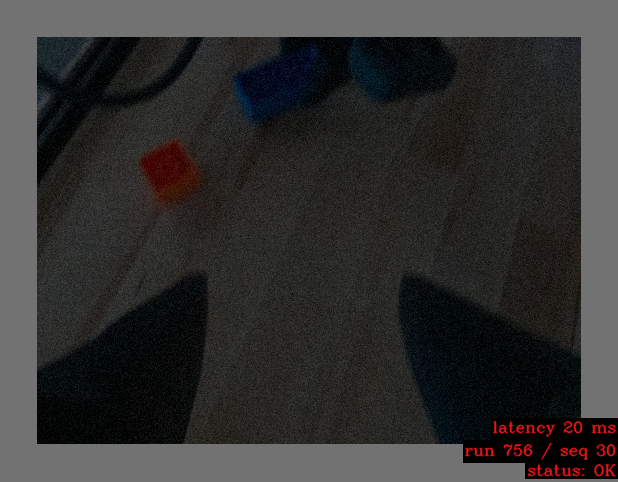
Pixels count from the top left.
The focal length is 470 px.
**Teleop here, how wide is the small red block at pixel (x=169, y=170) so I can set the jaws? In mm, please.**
33

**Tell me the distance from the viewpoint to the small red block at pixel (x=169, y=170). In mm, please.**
318

